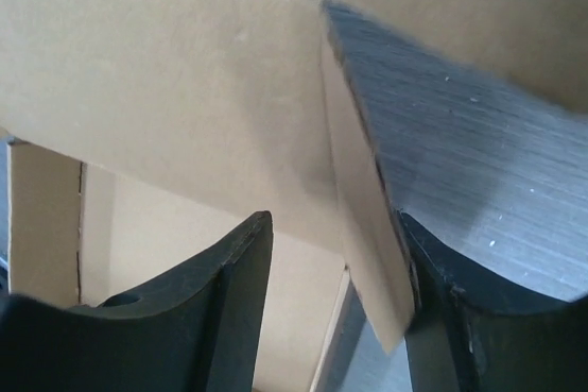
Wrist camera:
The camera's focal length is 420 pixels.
Q: The box located at 92,232 sits on which side of the fingers, left or right?
A: left
Q: How far ahead along the tool axis is the box located at 92,232 from the TCP?
A: 0.12 m
